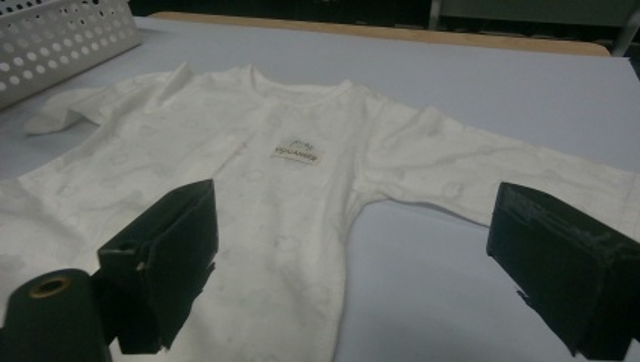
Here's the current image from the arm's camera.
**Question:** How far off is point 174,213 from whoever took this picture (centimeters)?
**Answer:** 7.2 centimeters

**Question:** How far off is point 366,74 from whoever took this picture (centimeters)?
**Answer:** 35.8 centimeters

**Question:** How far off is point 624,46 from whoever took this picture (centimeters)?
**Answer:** 129.1 centimeters

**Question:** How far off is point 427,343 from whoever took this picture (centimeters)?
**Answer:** 15.3 centimeters

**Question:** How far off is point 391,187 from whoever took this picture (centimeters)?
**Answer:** 22.5 centimeters

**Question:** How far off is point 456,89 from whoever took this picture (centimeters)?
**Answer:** 31.9 centimeters

